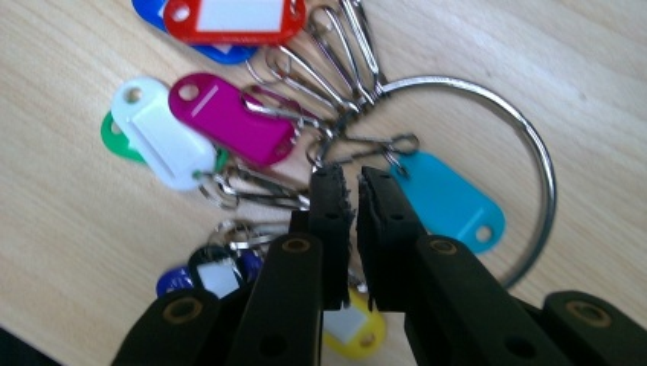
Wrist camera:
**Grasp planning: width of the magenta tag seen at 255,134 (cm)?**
Something like 1.6 cm.

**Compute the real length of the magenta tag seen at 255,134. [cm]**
I'd say 4.9 cm.

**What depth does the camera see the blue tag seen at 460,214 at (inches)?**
Its depth is about 4.7 in.

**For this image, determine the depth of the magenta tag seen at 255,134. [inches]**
It's about 4.5 in away.

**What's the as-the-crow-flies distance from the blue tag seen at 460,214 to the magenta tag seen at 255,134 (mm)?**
Best guess: 78 mm.

